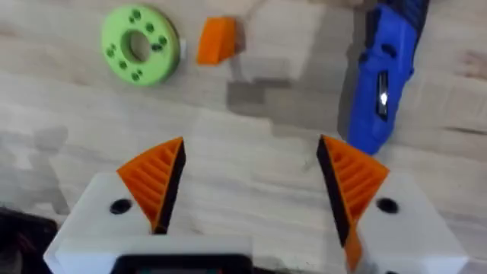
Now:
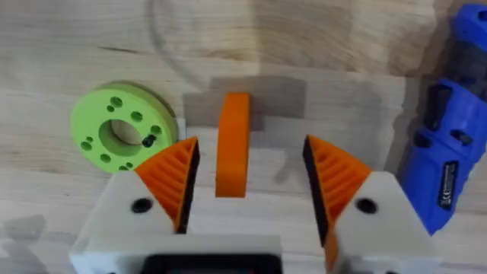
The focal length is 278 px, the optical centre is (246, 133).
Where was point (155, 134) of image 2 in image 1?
[162, 45]
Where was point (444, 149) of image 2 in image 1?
[377, 60]
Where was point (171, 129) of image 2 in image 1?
[174, 43]
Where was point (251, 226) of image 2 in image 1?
[232, 148]
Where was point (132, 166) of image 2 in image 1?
[142, 73]
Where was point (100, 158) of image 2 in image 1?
[119, 65]
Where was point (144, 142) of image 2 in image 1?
[153, 48]
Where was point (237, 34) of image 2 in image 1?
out of view
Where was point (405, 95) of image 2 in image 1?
[355, 27]
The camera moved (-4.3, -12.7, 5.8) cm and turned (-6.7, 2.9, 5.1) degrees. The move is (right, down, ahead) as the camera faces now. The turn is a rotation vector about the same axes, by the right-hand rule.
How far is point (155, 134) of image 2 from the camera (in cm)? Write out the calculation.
In image 1: (162, 45)
Lens distortion: small
Without the rotation = (162, 45) rotated by (6.7, -2.9, -5.1) degrees = (133, 15)
Disparity in y = 15 - 134 = -119 px
Pixels from centre = 15 - 133 = -118 px
Depth = (focal length * move down - pixels from centre * move ahead) / disparity = (278 * (-12.7) - (-118) * 5.8) / (-119) = (-3530.6 - (-684.4)) / (-119) = -2846.2 / (-119) = 23.9 cm
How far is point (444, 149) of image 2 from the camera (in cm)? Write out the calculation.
In image 1: (377, 60)
Lens distortion: small
Without the rotation = (377, 60) rotated by (6.7, -2.9, -5.1) degrees = (357, 15)
Disparity in y = 15 - 149 = -134 px
Pixels from centre = 15 - 133 = -118 px
Depth = (focal length * move down - pixels from centre * move ahead) / disparity = (278 * (-12.7) - (-118) * 5.8) / (-134) = (-3530.6 - (-684.4)) / (-134) = -2846.2 / (-134) = 21.2 cm
